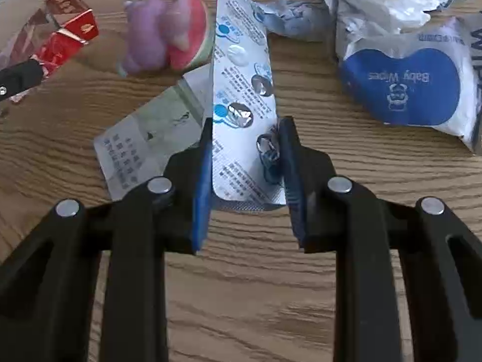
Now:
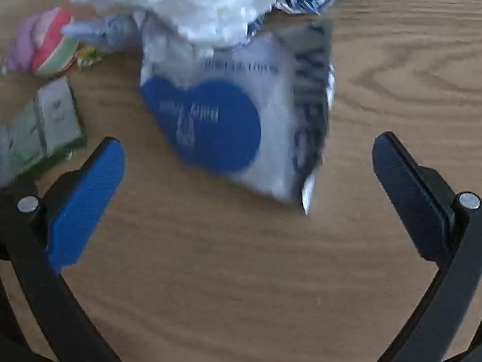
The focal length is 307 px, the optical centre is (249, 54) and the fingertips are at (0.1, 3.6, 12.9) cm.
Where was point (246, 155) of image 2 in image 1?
[451, 106]
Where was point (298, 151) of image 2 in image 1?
[478, 102]
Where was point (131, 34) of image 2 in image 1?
[312, 17]
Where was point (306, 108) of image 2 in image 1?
[478, 71]
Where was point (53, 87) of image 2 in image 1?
[209, 72]
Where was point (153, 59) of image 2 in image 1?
[360, 35]
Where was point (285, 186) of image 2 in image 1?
[470, 129]
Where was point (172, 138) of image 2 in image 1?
[376, 104]
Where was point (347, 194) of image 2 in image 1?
out of view
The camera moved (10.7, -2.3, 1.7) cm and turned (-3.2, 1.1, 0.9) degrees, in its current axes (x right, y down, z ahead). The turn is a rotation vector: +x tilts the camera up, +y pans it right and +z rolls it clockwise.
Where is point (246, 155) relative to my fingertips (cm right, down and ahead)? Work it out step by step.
Match in image 1: (451, 106)
Lens distortion: too large to triangulate
Estimated depth ≈ 12.5 cm
Right of the camera ≈ -0.1 cm
Down from the camera ≈ 4.3 cm
From the fingertips = (right, down, depth) - fingertips = (-0.1, 4.3, 12.5) - (0.1, 3.6, 12.9) = (-0.2, 0.7, -0.4) cm
Between the fingers? yes
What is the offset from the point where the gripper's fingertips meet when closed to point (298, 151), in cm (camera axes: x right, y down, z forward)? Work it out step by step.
Match in image 1: (478, 102)
Lens distortion: too large to triangulate
Estimated depth ≈ 12.2 cm
Right of the camera ≈ 2.0 cm
Down from the camera ≈ 4.1 cm
From the fingertips = (right, down, depth) - fingertips = (2.0, 4.1, 12.2) - (0.1, 3.6, 12.9) = (1.9, 0.5, -0.7) cm
Between the fingers? yes
